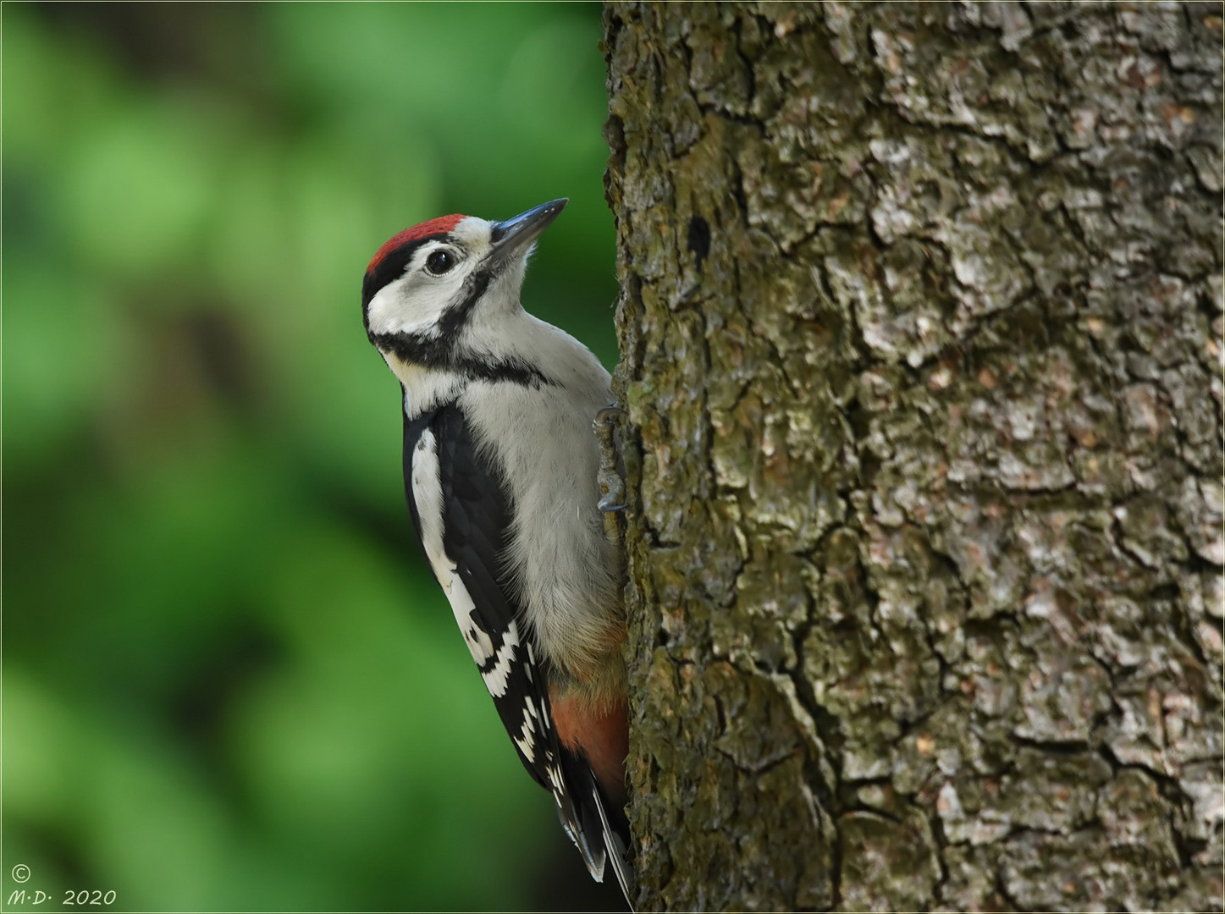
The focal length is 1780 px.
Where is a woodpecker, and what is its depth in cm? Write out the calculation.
Pixel: (514, 503)
Opposite edges: (440, 219), (626, 896)
Apparent span = sqrt((626 - 440)^2 + (896 - 219)^2) = 702 px
Physical span: about 19.5 cm
Distance from the camera = focal length * physical span / apparent span = 1780 * 19.5 / 702 = 49.4 cm
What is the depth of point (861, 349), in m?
0.342
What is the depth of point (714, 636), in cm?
35.8
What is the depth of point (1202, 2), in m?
0.333
